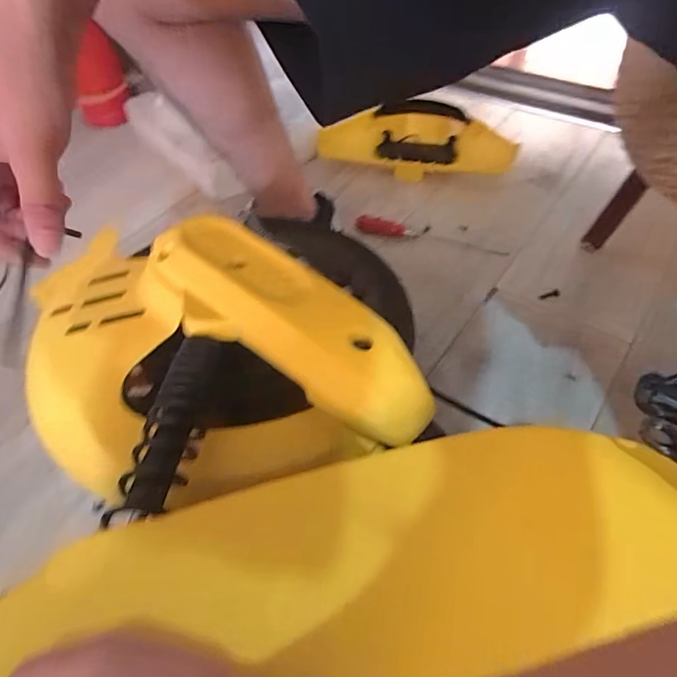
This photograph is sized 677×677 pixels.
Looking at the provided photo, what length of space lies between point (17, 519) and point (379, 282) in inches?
19.64

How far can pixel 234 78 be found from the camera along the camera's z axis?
498mm

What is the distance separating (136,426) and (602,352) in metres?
0.576

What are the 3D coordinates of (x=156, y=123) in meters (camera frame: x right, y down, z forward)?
(-0.384, -0.453, 0.979)

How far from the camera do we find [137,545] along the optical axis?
26.6cm

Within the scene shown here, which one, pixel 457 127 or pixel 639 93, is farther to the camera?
pixel 457 127

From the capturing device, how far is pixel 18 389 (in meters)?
0.651

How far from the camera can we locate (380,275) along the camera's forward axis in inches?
22.11

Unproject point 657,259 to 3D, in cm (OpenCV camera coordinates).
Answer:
(49.2, -12.2, 72.2)

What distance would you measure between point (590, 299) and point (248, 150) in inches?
20.39

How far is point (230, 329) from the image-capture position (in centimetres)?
38.3

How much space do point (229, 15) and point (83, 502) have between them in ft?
1.756

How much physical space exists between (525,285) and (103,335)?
57.8 cm

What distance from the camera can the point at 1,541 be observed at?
1.729ft

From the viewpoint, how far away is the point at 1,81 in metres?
0.248

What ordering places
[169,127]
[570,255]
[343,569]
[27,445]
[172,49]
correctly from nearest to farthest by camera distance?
[343,569], [172,49], [27,445], [570,255], [169,127]

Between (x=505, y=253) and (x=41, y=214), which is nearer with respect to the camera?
(x=41, y=214)

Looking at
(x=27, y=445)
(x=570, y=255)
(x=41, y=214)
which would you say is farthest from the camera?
(x=570, y=255)

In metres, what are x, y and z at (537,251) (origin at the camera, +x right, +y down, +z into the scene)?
(0.321, -0.141, 0.753)

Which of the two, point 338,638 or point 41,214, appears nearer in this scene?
point 338,638

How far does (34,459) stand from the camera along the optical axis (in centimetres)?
58.8

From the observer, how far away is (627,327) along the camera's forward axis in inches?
25.59

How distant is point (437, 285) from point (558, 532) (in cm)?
50.7
